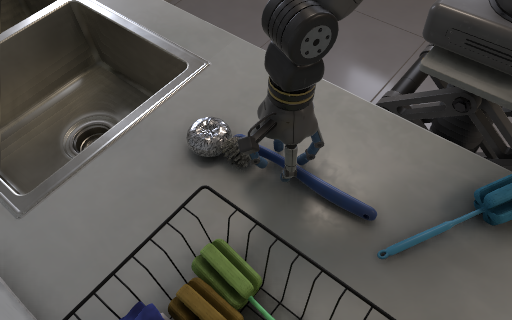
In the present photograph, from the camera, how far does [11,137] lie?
97.5 cm

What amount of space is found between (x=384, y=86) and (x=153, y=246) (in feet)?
4.963

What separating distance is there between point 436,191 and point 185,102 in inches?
17.18

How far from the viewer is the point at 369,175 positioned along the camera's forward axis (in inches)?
25.54

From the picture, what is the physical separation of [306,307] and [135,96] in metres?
0.703

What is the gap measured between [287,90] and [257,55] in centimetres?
34.6

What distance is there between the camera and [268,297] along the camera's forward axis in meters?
0.549

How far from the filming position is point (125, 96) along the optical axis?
103.1 centimetres

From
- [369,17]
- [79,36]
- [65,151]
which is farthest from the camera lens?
[369,17]

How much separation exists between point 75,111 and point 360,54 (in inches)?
54.70

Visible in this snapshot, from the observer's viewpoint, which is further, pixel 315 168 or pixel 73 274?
pixel 315 168

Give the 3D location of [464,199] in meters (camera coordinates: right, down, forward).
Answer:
(0.298, 0.056, 0.615)

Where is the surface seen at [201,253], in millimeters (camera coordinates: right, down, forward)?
(-66, 114, 524)

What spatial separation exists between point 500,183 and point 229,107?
430 millimetres

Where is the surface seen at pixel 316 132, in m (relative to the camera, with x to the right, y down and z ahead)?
(0.085, -0.038, 0.602)

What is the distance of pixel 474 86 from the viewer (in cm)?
73.4

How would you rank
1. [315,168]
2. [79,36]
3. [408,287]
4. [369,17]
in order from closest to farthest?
[408,287], [315,168], [79,36], [369,17]

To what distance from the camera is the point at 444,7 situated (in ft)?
2.395

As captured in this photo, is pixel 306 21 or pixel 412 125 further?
pixel 412 125

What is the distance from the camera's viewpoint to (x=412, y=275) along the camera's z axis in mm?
555

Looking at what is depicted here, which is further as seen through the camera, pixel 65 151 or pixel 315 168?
pixel 65 151

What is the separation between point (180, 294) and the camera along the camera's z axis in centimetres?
49.2

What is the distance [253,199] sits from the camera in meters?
0.636
